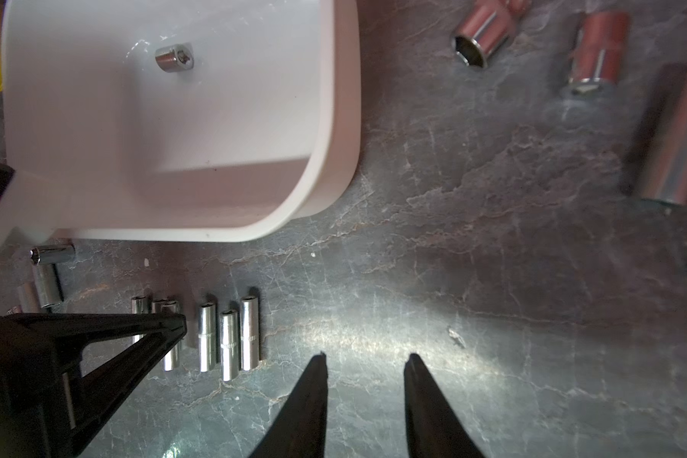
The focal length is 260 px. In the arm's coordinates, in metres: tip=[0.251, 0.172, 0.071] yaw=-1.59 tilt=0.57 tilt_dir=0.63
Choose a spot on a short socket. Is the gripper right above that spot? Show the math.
Short socket: at (230, 317)
Spot straight below the gripper: (401, 315)
Offset right in the picture ≈ -0.126 m
Offset up in the picture ≈ -0.014 m
Picture right, in the arm's axes = (cos(yaw), sin(yaw)) = (cos(-1.59), sin(-1.59)) = (-0.019, -1.000)
Picture up, in the arm's axes = (-sin(yaw), cos(yaw)) = (1.000, -0.019)
Move = offset right × picture right + offset up × picture up = -0.126 × (-0.019, -1.000) + (-0.014) × (1.000, -0.019) = (-0.012, 0.126) m
Goal = tip + move = (0.251, 0.172) + (-0.012, 0.126) = (0.239, 0.298) m
Distance to move = √((-0.012)² + 0.126²) = 0.127 m
Lined up (within 0.02 m)? 0.127 ≥ 0.02, so no
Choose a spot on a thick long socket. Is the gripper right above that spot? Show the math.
Thick long socket: at (250, 302)
Spot straight below the gripper: (401, 315)
Offset right in the picture ≈ -0.106 m
Offset up in the picture ≈ -0.002 m
Picture right, in the arm's axes = (cos(yaw), sin(yaw)) = (cos(-1.59), sin(-1.59)) = (-0.019, -1.000)
Picture up, in the arm's axes = (-sin(yaw), cos(yaw)) = (1.000, -0.019)
Move = offset right × picture right + offset up × picture up = -0.106 × (-0.019, -1.000) + (-0.002) × (1.000, -0.019) = (0.000, 0.106) m
Goal = tip + move = (0.251, 0.172) + (0.000, 0.106) = (0.251, 0.278) m
Distance to move = √(0.000² + 0.106²) = 0.106 m
Lined up (within 0.02 m)? 0.106 ≥ 0.02, so no
